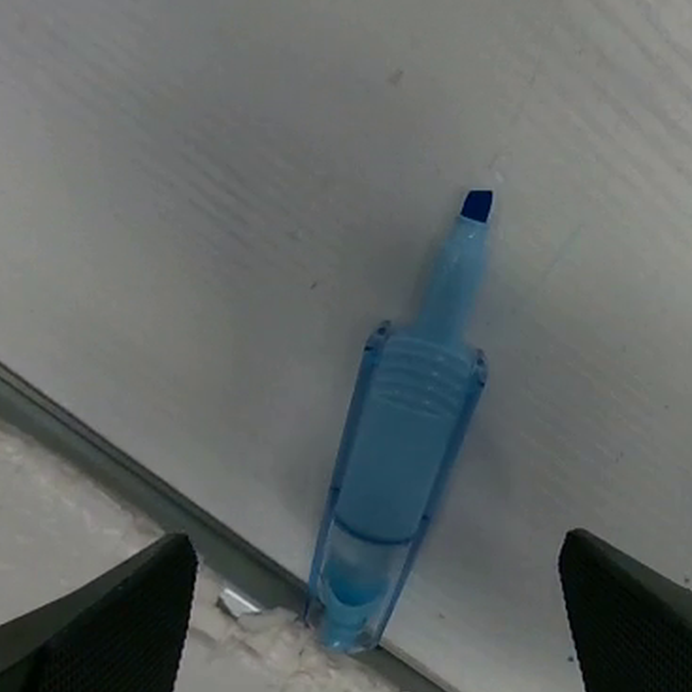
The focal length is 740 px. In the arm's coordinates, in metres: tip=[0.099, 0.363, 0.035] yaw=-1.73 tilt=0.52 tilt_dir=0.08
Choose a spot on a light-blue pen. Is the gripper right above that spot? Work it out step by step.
Light-blue pen: pixel (421, 379)
Spot straight below the gripper: (387, 501)
Error right in the picture ≈ 0.007 m
Error up in the picture ≈ 0.028 m
Picture right, in the arm's axes = (cos(yaw), sin(yaw)) = (cos(-1.73), sin(-1.73)) = (-0.159, -0.987)
Picture up, in the arm's axes = (-sin(yaw), cos(yaw)) = (0.987, -0.159)
Move = error right × picture right + error up × picture up = 0.007 × (-0.159, -0.987) + 0.028 × (0.987, -0.159) = (0.027, -0.011) m
Target = tip + move = (0.099, 0.363) + (0.027, -0.011) = (0.126, 0.352) m
Length of the move = √(0.027² + (-0.011)²) = 0.029 m
Lined up (within 0.02 m)? 0.029 ≥ 0.02, so no
